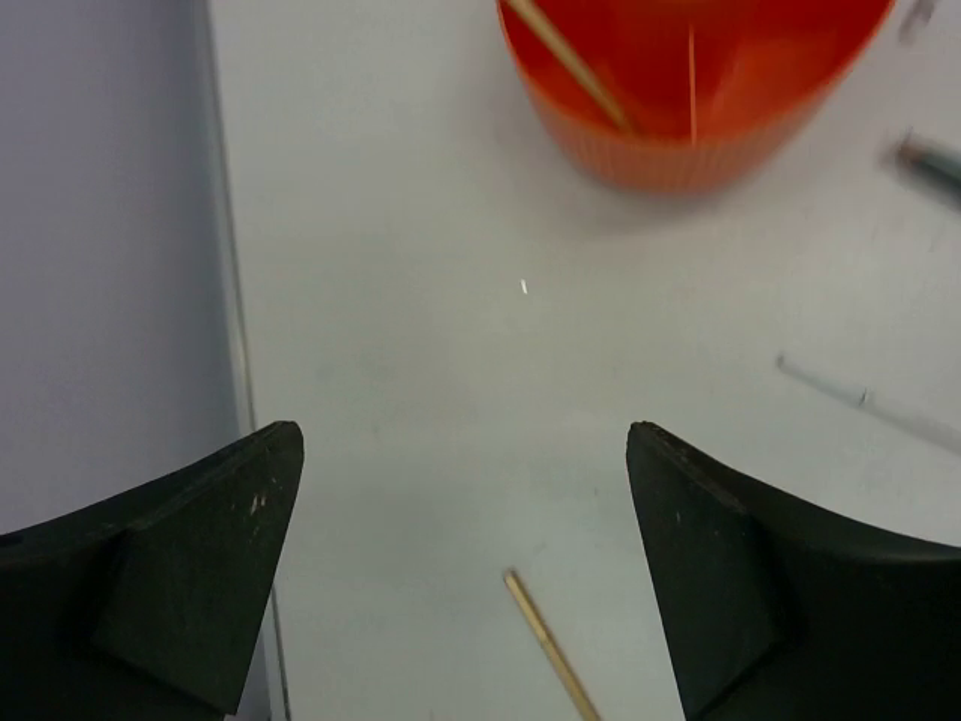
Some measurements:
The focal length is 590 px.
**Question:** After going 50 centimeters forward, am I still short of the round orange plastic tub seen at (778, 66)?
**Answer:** no

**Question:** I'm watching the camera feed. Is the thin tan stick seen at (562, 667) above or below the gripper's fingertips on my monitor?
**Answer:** below

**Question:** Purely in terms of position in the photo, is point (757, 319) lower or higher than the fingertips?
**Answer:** higher

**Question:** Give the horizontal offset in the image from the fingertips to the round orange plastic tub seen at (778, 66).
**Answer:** 15.0 centimeters right

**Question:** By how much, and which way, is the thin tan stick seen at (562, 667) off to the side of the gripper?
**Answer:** 4.9 centimeters right

